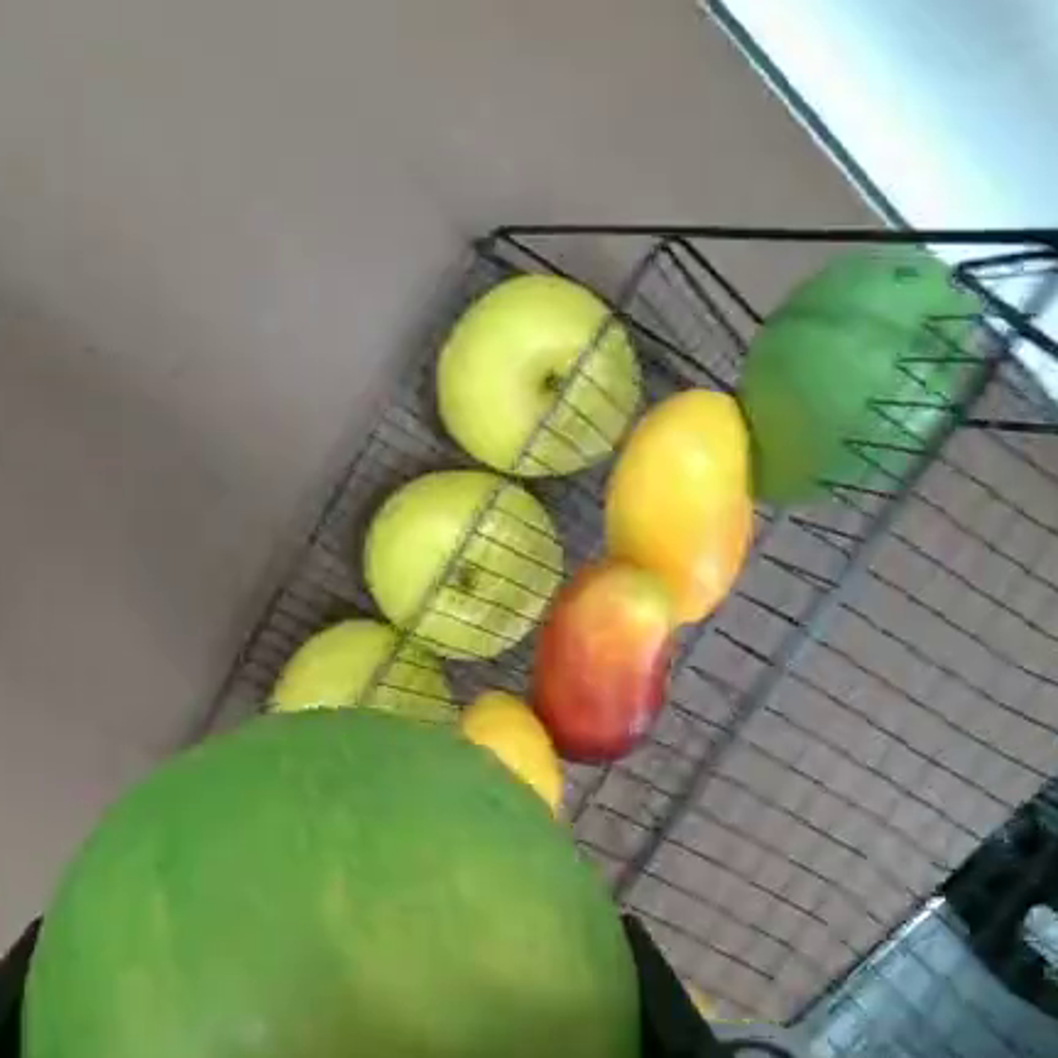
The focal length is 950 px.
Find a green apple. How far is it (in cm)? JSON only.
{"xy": [513, 405], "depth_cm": 50.0}
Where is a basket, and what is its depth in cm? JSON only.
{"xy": [922, 647], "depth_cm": 65.9}
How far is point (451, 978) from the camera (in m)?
0.10
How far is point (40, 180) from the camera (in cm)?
55.1
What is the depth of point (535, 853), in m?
0.12
